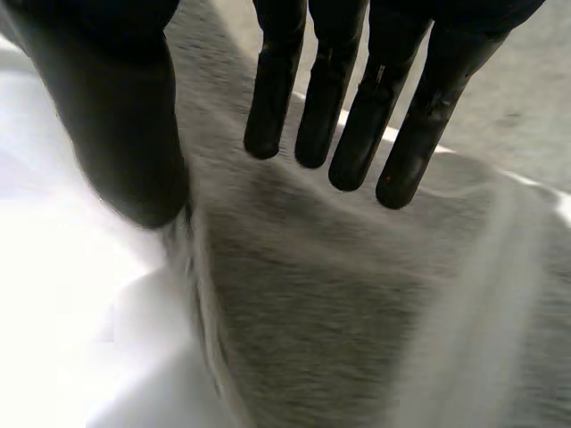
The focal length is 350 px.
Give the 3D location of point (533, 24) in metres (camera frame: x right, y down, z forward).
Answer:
(0.343, -0.255, 0.476)

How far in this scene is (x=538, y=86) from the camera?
0.492 meters

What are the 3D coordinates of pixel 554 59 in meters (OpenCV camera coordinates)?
(0.371, -0.207, 0.475)

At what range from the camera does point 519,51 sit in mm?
491

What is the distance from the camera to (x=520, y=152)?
0.524 m

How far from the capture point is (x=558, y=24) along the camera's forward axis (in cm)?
46.4

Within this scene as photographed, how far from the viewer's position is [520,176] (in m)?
0.530

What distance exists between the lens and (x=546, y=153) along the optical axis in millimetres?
508

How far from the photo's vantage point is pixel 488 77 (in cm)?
51.8

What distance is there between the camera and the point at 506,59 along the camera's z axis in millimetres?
502
